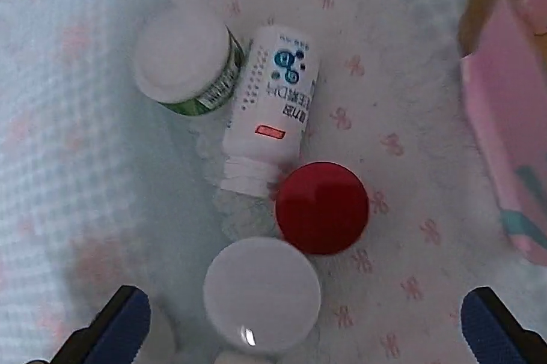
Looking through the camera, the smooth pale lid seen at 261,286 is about 19.3 cm away.
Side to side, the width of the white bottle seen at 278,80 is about 4.4 cm.
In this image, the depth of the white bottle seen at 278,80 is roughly 20.7 cm.
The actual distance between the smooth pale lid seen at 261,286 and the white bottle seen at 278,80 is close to 11.6 cm.
